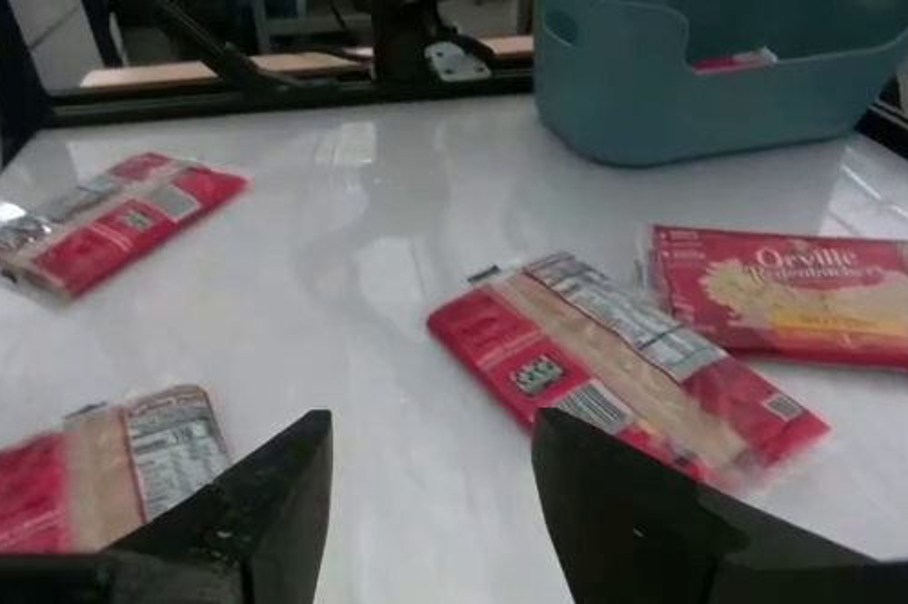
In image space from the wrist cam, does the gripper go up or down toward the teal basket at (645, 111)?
up
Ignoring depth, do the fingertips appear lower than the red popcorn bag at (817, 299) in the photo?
yep
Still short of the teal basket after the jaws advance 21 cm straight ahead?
yep
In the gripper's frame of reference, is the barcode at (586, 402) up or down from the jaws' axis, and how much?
6.7 cm down
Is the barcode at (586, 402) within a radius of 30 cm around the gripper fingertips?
yep
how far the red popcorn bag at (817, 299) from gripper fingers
30.0 cm
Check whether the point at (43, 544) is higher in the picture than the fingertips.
nope
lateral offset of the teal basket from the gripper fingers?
17.6 cm to the right
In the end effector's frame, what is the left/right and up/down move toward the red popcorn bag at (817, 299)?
22.2 cm to the right; 3.7 cm down
